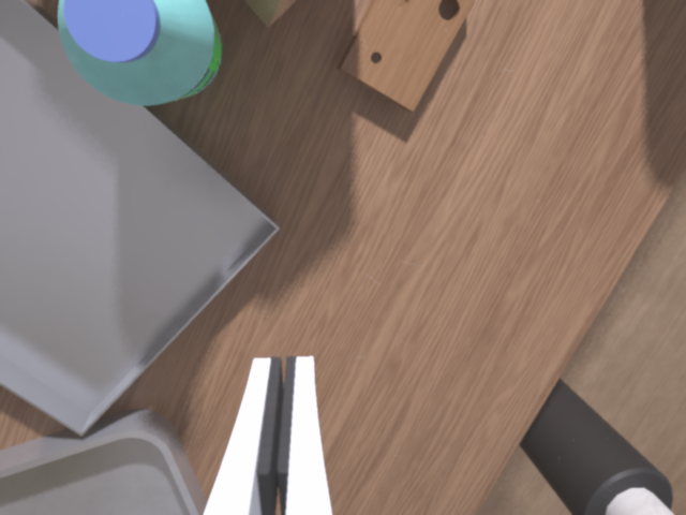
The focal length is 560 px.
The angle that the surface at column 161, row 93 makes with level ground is 61 degrees.
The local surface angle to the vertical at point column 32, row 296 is 90 degrees.
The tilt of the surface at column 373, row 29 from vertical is 90 degrees.
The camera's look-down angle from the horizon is 70 degrees.
